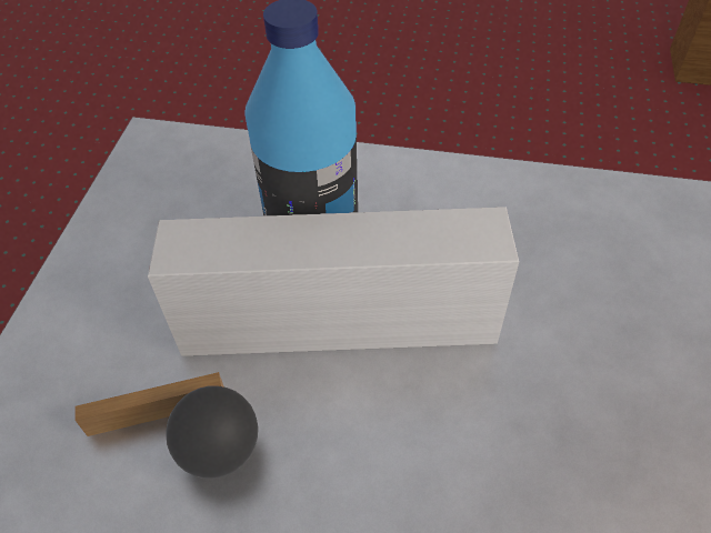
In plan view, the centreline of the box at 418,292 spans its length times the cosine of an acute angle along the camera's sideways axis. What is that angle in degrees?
2 degrees
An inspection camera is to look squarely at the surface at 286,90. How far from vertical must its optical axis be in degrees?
63 degrees
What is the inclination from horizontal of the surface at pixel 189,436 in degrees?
35 degrees
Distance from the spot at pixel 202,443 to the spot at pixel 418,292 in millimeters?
163 millimetres
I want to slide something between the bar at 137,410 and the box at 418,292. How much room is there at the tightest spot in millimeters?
28 millimetres
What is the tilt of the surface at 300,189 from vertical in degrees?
0 degrees
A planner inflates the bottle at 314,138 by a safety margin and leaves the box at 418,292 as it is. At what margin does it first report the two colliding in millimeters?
4 millimetres
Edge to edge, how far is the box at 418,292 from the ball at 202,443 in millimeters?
45 millimetres
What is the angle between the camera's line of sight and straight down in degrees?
39 degrees
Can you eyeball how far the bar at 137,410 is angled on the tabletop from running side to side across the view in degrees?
15 degrees
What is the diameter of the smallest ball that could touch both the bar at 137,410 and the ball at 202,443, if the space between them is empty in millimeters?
5 millimetres
